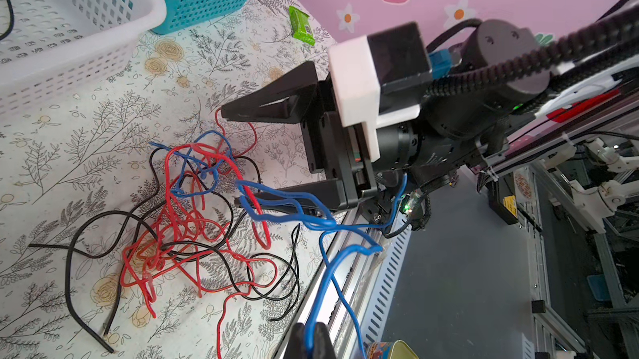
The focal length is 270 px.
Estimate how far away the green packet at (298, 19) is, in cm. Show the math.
Physical size ≈ 7.7 cm
Edges: (295, 7), (305, 42)
Size in the image = √((305 - 295)² + (42 - 7)²) = 36 px
Distance = focal length · physical size / size in the image = 270 · 7.7 / 36 = 57.8 cm
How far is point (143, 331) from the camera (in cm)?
26.2
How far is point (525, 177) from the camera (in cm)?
87.6
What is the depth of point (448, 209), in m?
0.594
